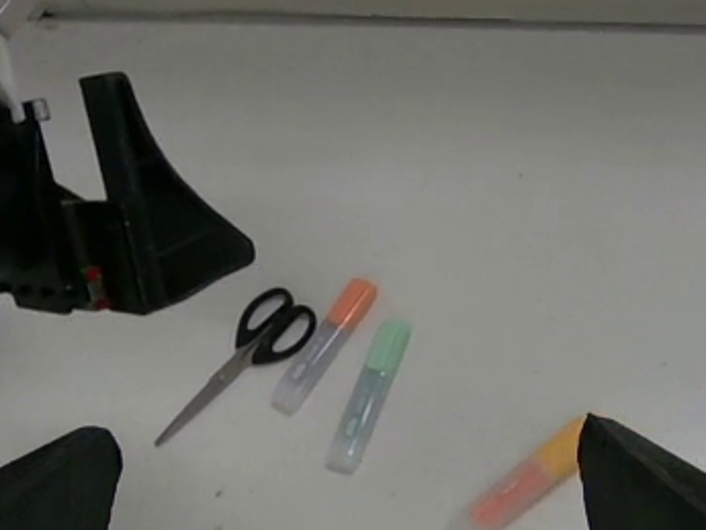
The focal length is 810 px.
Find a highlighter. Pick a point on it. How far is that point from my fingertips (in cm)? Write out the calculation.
Where the fingertips would meet: pixel (345, 439), depth ≈ 14.9 cm
Highlighter: pixel (303, 371), depth ≈ 61.0 cm
Forward = object depth − fingertip depth = 61.0 − 14.9 = 46.1 cm
Right of the fingertips ≈ -4.7 cm
Down from the fingertips ≈ 0.8 cm
Distance = √(forward² + right² + down²) = √(46.1² + (-4.7)² + 0.8²) = 46.3 cm
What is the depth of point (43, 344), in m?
0.696
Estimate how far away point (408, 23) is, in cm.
79.3
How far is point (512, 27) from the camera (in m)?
0.752
